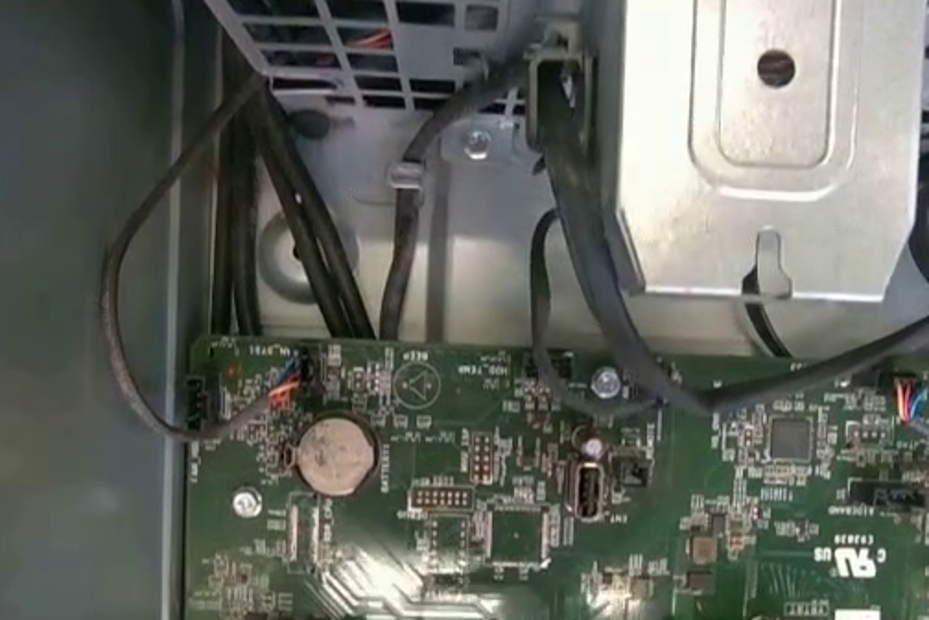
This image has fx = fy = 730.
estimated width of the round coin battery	20 mm.
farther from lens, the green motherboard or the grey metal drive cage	The green motherboard.
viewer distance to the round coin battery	189 mm.
